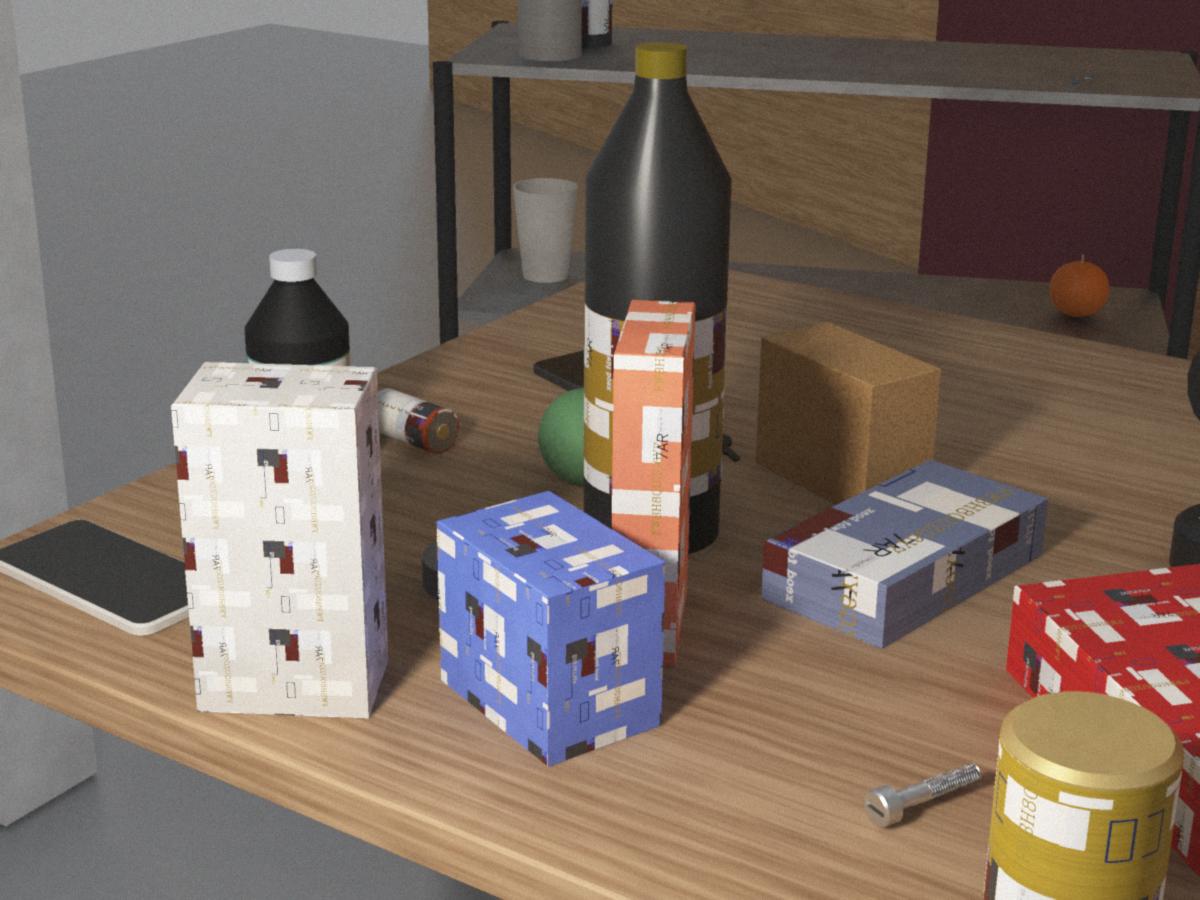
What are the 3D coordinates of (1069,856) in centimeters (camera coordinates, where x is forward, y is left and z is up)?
(75.8, -19.0, -16.5)

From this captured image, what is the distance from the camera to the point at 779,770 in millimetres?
948

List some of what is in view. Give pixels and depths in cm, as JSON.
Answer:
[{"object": "box", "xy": [283, 538], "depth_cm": 95.2}]

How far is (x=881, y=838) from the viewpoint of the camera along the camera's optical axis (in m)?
0.894

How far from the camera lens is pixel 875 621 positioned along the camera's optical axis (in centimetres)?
106.3

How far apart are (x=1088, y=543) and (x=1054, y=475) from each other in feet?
0.359

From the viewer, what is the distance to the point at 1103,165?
11.352 ft

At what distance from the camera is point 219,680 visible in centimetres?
98.7

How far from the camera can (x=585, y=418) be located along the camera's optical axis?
1.173 metres

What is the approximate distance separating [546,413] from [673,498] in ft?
0.881

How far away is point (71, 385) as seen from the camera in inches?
138.79

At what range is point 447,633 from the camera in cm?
100.9

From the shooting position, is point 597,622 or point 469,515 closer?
point 597,622

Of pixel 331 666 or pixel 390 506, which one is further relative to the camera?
pixel 390 506

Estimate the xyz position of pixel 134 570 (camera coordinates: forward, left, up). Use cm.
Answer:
(113.2, 28.2, -7.3)

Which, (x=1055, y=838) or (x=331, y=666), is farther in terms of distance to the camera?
(x=331, y=666)

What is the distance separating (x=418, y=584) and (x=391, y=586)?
0.054ft

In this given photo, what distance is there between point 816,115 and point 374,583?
3.612 m
